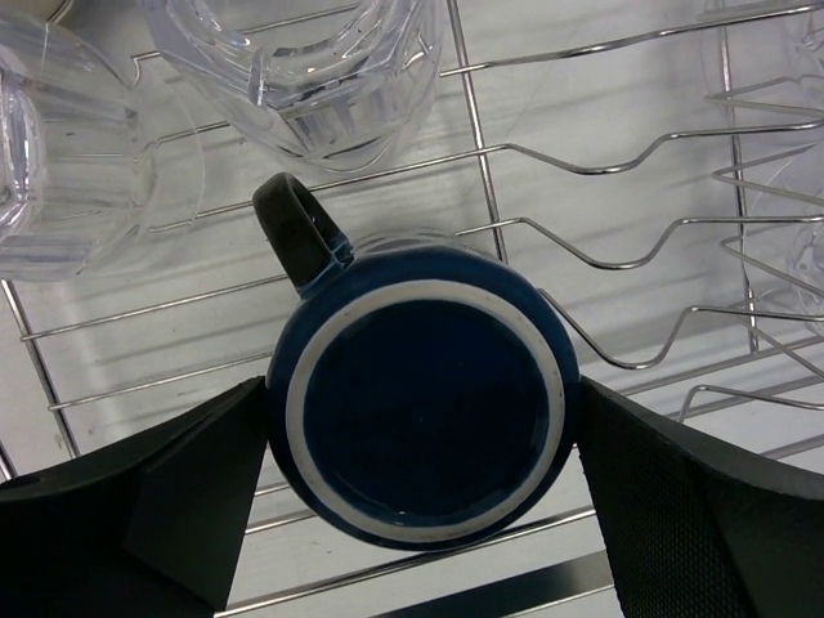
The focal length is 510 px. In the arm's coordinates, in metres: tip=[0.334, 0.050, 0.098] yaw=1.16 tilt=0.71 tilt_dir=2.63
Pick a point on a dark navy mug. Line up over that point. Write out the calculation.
Dark navy mug: at (421, 380)
Going straight down, the gripper lands at: (417, 377)
Offset right in the image ≈ -0.001 m
Offset up in the image ≈ 0.007 m
Image right, in the arm's axes = (cos(yaw), sin(yaw)) = (cos(1.16), sin(1.16)) = (0.399, 0.917)
Image up, in the arm's axes = (-sin(yaw), cos(yaw)) = (-0.917, 0.399)
Move = offset right × image right + offset up × image up = -0.001 × (0.399, 0.917) + 0.007 × (-0.917, 0.399) = (-0.007, 0.002) m
New position = tip + move = (0.334, 0.050) + (-0.007, 0.002) = (0.327, 0.052) m
Length of the move = √((-0.007)² + 0.002²) = 0.007 m
Already lined up (within 0.02 m)? 0.007 < 0.02, so yes
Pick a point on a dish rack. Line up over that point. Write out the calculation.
Dish rack: at (751, 357)
Going straight down, the gripper lands at: (417, 377)
Offset right in the image ≈ 0.181 m
Offset up in the image ≈ -0.023 m, after correcting for the viewing angle (in raw pixels, the point is above the landing spot)
Image right, in the arm's axes = (cos(yaw), sin(yaw)) = (cos(1.16), sin(1.16)) = (0.399, 0.917)
Image up, in the arm's axes = (-sin(yaw), cos(yaw)) = (-0.917, 0.399)
Move = offset right × image right + offset up × image up = 0.181 × (0.399, 0.917) + (-0.023) × (-0.917, 0.399) = (0.093, 0.157) m
New position = tip + move = (0.334, 0.050) + (0.093, 0.157) = (0.427, 0.207) m
Length of the move = √(0.093² + 0.157²) = 0.182 m
Already lined up (within 0.02 m)? 0.182 ≥ 0.02, so no
